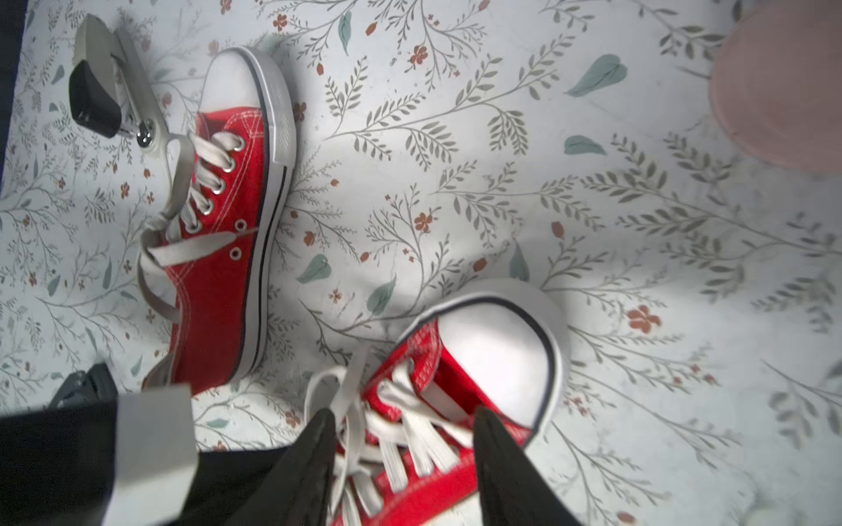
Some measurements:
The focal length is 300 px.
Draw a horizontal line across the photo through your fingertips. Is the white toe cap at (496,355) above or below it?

above

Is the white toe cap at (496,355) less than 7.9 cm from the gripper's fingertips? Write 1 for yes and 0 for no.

1

